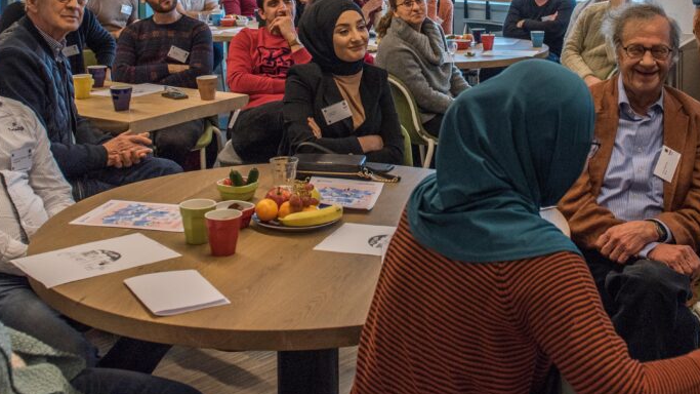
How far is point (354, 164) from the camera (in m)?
2.840
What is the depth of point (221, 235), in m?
2.158
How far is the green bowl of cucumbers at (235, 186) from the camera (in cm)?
251.4
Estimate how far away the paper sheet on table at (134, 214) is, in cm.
245.9
